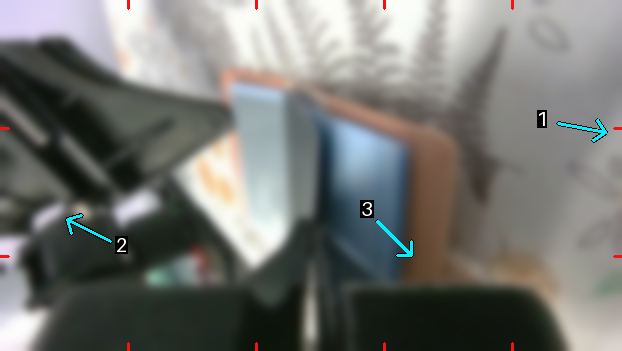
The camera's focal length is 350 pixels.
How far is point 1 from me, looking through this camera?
7.5 cm
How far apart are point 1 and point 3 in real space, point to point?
6.5 cm
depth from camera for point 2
32.5 cm
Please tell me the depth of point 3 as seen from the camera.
11.8 cm
